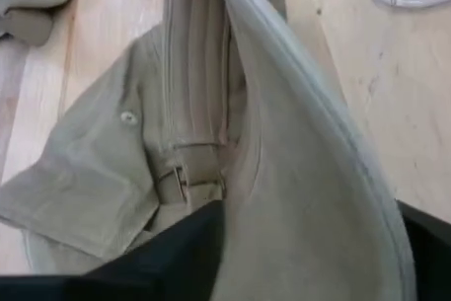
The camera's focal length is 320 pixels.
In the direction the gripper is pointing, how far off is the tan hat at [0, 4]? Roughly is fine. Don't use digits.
one hundred eighty-two millimetres

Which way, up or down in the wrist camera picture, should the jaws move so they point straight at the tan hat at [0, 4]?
up

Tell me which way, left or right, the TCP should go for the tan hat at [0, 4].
left

